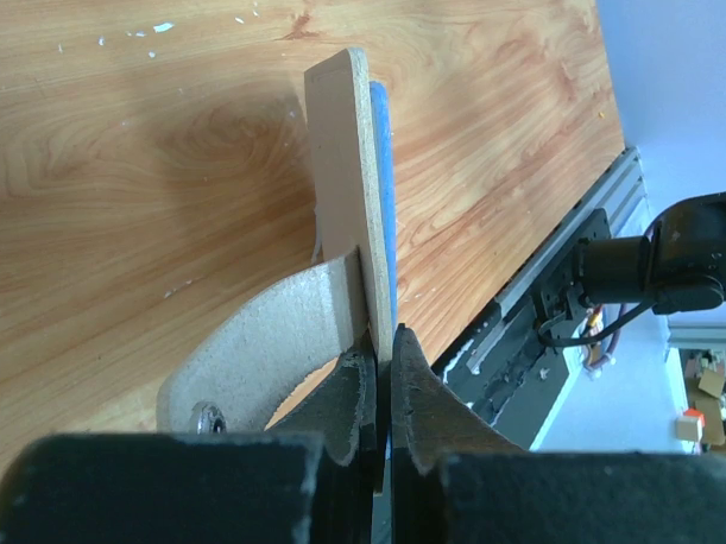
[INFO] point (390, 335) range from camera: 4.7 inches
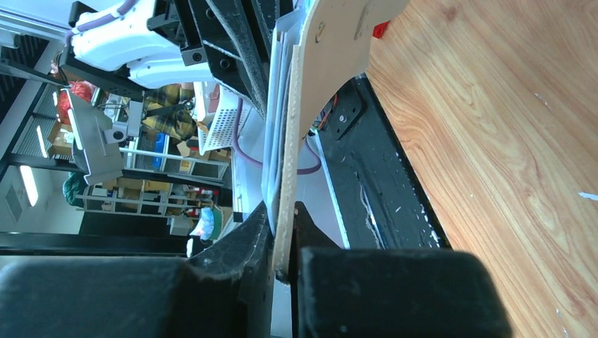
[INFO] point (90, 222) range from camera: 170.4 inches
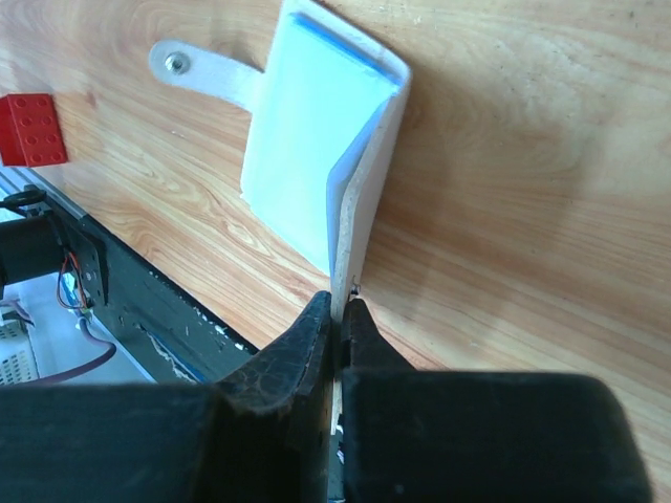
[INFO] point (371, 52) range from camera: 6.7 inches
